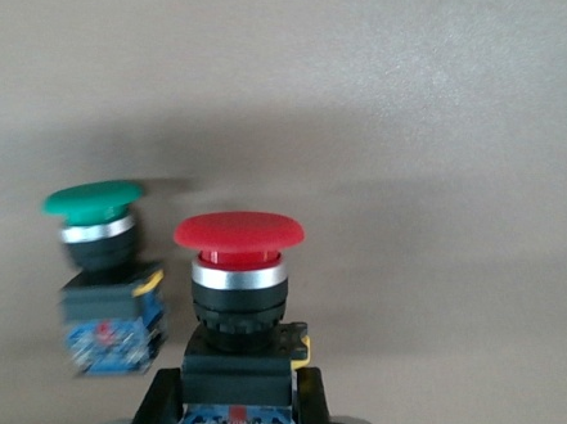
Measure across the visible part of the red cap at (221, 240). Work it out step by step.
Physical size: about 3.8 cm
Edges: (175, 240), (302, 240)
Apparent size = 302 - 175 = 127 px
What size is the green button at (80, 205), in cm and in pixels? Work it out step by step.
Physical size: about 3.7 cm
Edges: (45, 211), (140, 196)
Apparent size = sqrt((140 - 45)^2 + (211 - 196)^2) = 96 px
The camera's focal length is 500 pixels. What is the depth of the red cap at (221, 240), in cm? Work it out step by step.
Distance = focal length * physical size / apparent size = 500 * 3.8 / 127 = 15.0 cm
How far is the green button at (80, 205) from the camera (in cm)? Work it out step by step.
Distance = focal length * physical size / apparent size = 500 * 3.7 / 96 = 19.3 cm
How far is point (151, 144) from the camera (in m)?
0.216
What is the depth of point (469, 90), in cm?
20.0
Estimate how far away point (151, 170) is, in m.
0.219
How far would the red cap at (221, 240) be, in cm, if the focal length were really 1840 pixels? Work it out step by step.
Distance = focal length * physical size / apparent size = 1840 * 3.8 / 127 = 55.1 cm
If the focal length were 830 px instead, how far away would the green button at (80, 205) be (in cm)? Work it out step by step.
Distance = focal length * physical size / apparent size = 830 * 3.7 / 96 = 32.0 cm
